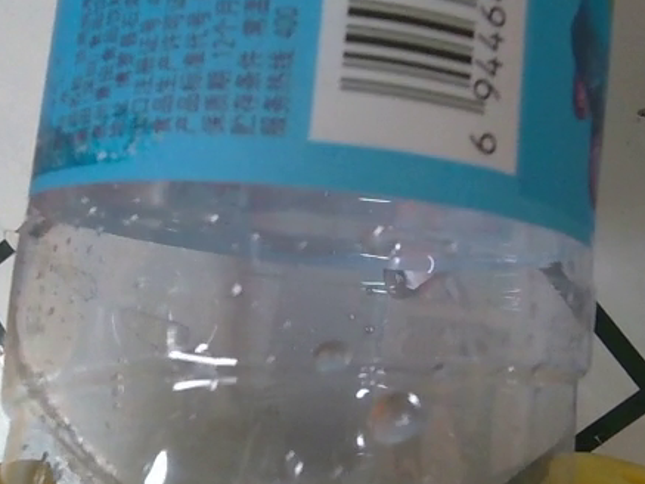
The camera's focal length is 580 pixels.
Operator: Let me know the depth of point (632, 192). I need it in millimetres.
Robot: It's about 113 millimetres away.
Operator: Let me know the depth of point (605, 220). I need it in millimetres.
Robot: It's about 112 millimetres away.
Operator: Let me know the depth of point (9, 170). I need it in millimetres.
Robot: It's about 123 millimetres away.
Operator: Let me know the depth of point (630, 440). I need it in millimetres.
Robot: It's about 107 millimetres away.
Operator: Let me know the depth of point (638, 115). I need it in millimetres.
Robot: It's about 115 millimetres away.
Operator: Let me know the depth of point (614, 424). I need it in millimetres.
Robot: It's about 107 millimetres away.
